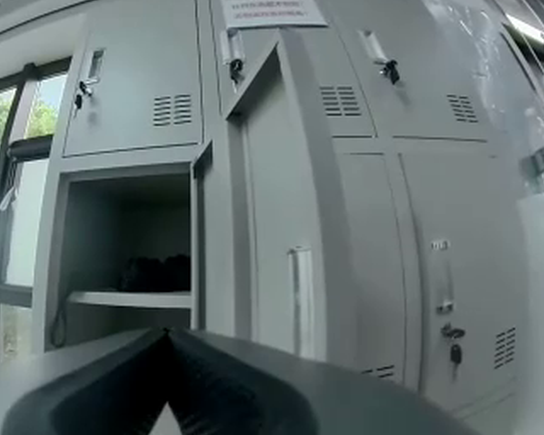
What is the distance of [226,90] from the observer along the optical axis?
0.41 metres

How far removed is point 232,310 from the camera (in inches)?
8.86

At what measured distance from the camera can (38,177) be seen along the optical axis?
3.111 feet

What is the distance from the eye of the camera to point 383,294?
38.3 centimetres

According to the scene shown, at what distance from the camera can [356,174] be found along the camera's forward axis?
415mm

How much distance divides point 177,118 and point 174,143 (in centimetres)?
4.9

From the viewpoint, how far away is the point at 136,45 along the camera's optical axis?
406 mm

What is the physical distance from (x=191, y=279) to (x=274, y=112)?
1.294ft

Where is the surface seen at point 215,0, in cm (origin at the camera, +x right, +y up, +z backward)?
(-8.9, 48.5, -46.1)

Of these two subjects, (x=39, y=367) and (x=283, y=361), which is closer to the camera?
(x=39, y=367)

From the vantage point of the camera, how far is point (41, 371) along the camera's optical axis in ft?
0.16

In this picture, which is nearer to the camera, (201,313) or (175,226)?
(201,313)

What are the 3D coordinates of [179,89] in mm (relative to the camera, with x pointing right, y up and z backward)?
(-150, 228, -399)

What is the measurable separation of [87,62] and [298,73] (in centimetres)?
50.1

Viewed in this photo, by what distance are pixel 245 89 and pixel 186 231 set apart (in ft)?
1.88

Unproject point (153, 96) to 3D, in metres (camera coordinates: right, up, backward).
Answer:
(-0.196, 0.218, -0.388)

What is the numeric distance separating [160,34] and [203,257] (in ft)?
1.50

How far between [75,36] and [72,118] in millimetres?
1329

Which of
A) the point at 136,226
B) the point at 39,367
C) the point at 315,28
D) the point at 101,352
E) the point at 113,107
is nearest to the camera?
the point at 39,367

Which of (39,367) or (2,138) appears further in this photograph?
(2,138)

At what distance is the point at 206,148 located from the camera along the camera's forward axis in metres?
0.32

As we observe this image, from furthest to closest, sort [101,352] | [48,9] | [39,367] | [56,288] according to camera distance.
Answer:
[48,9] → [56,288] → [101,352] → [39,367]

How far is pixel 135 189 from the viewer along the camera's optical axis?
18.51 inches
